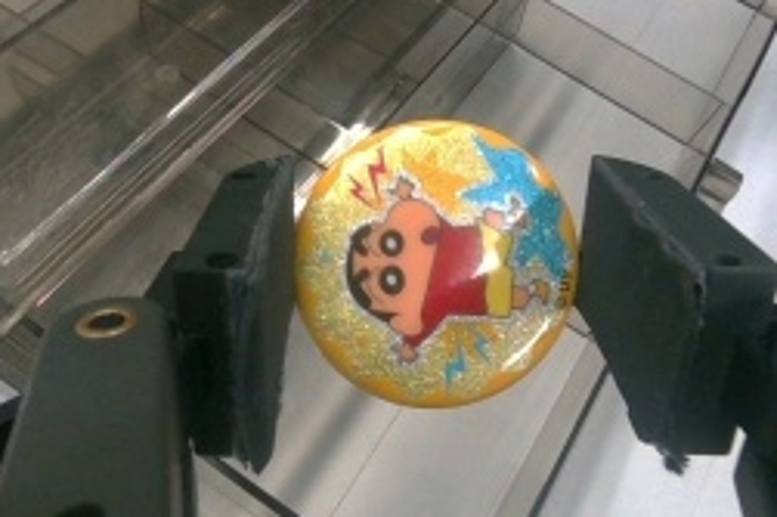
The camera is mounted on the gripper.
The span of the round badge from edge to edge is forty-two millimetres.
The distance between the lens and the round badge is ninety-six millimetres.
